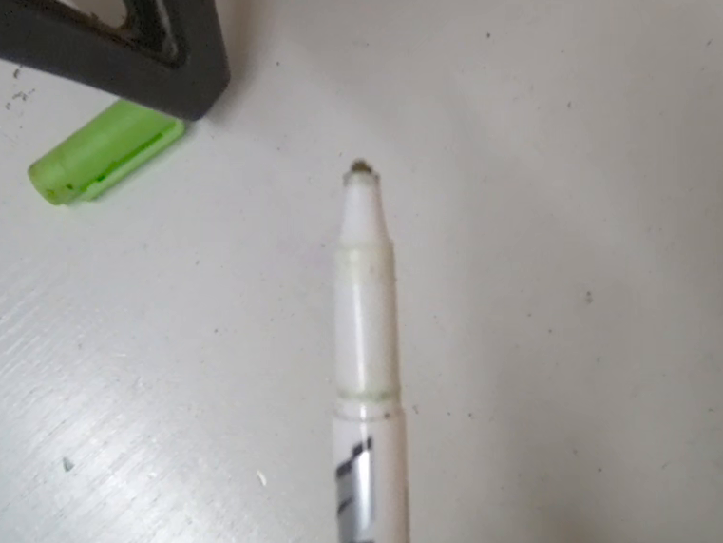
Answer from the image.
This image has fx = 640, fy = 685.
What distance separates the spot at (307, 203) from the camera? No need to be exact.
Approximately 17 cm.
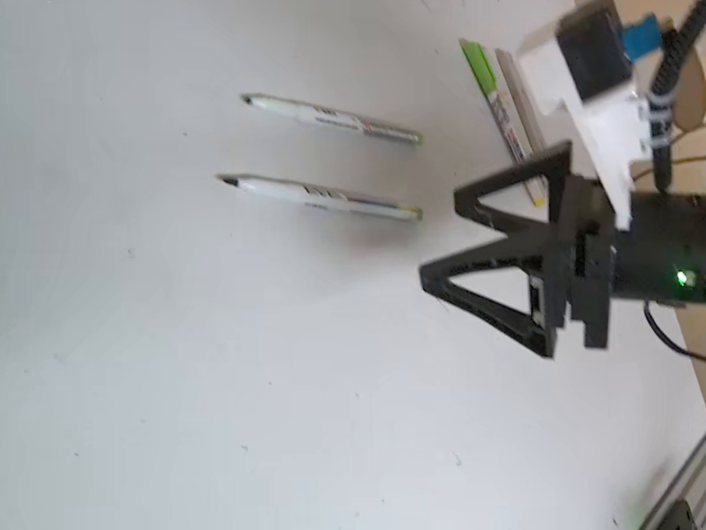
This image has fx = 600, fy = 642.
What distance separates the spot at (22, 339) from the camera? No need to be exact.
Approximately 29 cm.
